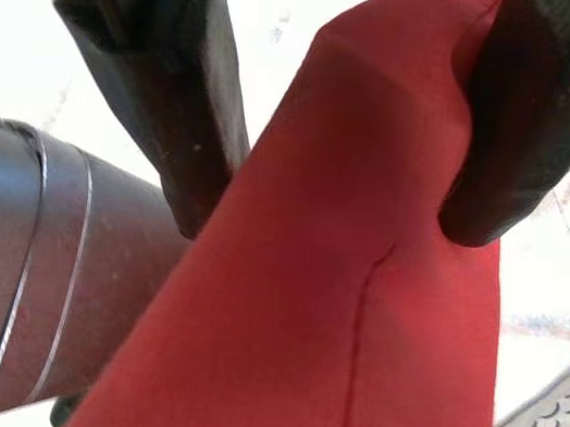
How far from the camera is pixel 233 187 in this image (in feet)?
0.22

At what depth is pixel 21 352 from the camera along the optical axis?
0.358 feet

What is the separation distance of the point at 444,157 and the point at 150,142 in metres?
0.04

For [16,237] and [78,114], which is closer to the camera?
[16,237]

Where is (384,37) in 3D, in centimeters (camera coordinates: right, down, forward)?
(1.7, -3.0, 7.3)

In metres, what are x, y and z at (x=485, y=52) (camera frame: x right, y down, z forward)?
(0.030, -0.024, 0.063)

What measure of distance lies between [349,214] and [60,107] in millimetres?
735

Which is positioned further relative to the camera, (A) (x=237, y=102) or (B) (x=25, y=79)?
(B) (x=25, y=79)

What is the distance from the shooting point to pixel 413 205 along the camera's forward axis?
0.07 metres

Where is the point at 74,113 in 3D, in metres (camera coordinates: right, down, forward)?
(-0.323, -0.153, 0.684)

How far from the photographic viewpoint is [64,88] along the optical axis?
0.69 m

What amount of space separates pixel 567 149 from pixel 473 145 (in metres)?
0.01

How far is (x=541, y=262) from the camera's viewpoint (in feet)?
2.09

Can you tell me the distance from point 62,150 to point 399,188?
0.322ft

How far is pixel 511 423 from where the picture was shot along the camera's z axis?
581 millimetres

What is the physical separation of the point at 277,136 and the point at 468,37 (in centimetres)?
3.7

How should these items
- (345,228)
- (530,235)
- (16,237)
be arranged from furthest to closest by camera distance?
(530,235) > (16,237) > (345,228)

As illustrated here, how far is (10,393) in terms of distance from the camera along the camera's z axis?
0.11m

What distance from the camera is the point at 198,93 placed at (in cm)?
5.8

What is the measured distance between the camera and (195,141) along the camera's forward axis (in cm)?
6.3

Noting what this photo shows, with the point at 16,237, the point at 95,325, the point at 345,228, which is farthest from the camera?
the point at 95,325

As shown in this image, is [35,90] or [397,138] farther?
[35,90]

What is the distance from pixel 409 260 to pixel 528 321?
0.68 meters
